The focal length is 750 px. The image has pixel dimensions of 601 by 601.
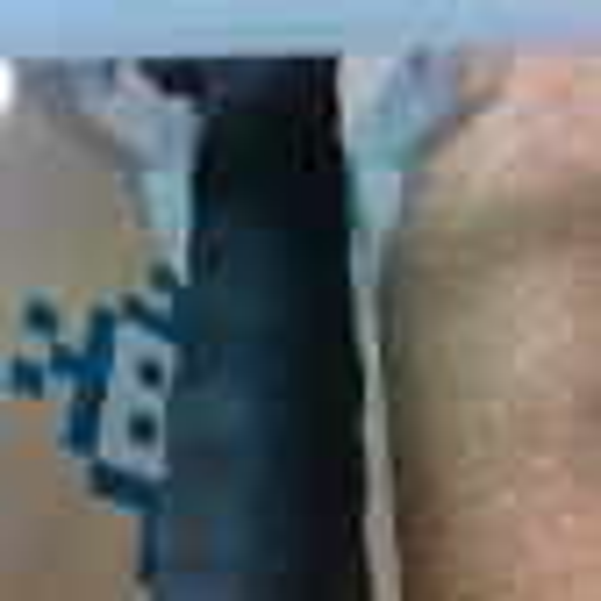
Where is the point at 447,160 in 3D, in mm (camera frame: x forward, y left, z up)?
(329, -61, 62)

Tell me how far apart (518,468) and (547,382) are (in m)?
0.030

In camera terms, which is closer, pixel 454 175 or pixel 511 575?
pixel 511 575

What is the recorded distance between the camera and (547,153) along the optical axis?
292mm

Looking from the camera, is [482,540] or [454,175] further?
[454,175]

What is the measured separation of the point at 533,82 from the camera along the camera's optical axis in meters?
0.315

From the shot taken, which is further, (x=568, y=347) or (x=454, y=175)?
(x=454, y=175)

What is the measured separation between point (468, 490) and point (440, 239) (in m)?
0.107

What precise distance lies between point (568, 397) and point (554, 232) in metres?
0.064

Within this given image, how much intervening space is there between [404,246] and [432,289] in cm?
3.0

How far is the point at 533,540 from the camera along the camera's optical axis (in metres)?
0.228

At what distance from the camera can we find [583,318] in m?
0.249

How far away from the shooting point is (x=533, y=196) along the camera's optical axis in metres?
0.287

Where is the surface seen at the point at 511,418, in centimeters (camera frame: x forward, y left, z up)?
(25.1, -6.8, -3.9)

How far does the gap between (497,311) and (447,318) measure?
0.022m

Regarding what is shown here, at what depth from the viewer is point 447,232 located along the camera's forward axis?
310 millimetres

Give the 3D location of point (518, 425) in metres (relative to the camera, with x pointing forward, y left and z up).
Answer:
(0.248, -0.069, -0.041)

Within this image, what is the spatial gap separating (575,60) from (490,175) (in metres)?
0.056

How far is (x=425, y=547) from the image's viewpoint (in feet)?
0.830

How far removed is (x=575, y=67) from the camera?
0.994 ft

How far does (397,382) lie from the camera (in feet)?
0.961
